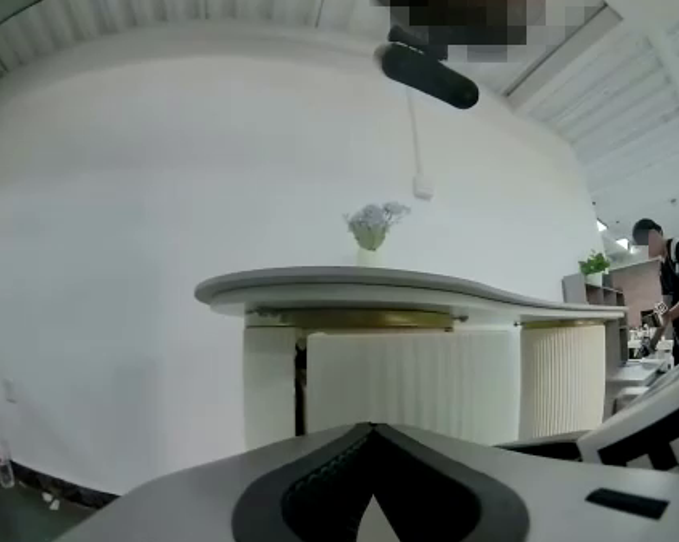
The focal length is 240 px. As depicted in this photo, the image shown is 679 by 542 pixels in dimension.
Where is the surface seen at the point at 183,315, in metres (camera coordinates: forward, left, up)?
(0.728, 0.511, -0.131)

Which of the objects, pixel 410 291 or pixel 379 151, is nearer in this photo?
pixel 410 291

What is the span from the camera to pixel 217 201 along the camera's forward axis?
2.772ft

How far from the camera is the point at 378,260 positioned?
26.99 inches

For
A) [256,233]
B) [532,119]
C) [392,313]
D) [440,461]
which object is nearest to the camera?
[440,461]

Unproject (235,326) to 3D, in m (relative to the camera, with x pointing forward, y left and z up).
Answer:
(0.752, 0.341, -0.172)

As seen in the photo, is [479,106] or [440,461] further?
[479,106]

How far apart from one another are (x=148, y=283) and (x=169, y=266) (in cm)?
9.1

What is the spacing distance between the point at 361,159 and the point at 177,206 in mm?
745

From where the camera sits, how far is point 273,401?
11.55 inches

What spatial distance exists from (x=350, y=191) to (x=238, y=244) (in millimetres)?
468

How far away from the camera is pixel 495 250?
3.426 feet

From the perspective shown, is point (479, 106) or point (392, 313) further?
point (479, 106)

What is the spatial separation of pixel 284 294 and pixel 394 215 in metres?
0.502

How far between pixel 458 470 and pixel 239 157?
3.546ft

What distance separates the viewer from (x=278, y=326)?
313 mm

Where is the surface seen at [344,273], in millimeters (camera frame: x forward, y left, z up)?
(208, -4, -2)

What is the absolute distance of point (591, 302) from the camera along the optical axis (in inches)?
41.80

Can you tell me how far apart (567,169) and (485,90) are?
101.5 cm

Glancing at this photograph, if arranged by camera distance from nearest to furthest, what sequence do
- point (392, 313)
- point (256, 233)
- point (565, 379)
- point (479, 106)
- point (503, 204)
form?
1. point (392, 313)
2. point (565, 379)
3. point (256, 233)
4. point (503, 204)
5. point (479, 106)

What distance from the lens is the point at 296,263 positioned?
0.839m

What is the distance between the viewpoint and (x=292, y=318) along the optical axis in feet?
0.977

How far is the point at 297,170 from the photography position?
0.937 meters
